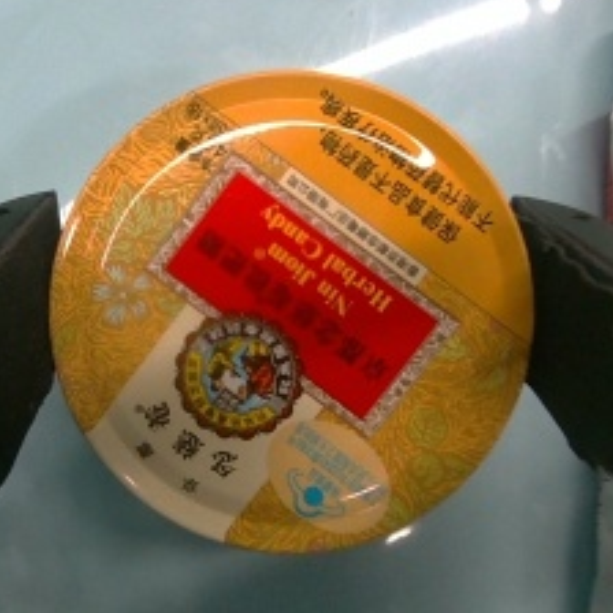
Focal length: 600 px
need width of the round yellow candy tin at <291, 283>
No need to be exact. Looks like 6 centimeters.
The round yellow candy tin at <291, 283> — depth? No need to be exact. It's roughly 8 centimeters from the lens.
